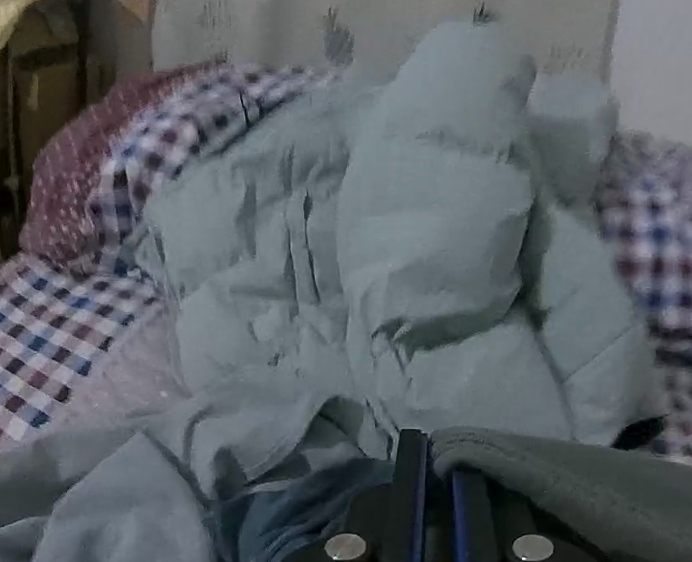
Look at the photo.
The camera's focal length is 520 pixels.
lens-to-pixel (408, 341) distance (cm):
44.5
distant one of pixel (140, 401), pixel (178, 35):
pixel (178, 35)
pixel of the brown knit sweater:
no brown knit sweater visible
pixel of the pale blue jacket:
(409, 252)
